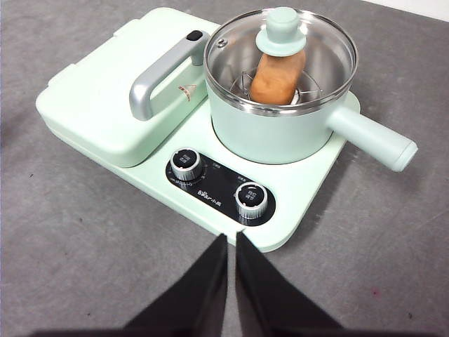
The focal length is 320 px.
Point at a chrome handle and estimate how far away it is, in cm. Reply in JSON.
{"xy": [158, 78], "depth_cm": 34.6}
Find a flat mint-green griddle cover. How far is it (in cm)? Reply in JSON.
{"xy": [105, 98], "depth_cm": 38.3}
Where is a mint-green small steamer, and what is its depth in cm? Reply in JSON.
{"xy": [270, 133], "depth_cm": 31.4}
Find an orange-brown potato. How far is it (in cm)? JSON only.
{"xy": [277, 78], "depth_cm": 32.7}
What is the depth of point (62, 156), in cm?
44.9
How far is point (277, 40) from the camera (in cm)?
29.9
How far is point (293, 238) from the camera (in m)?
0.367
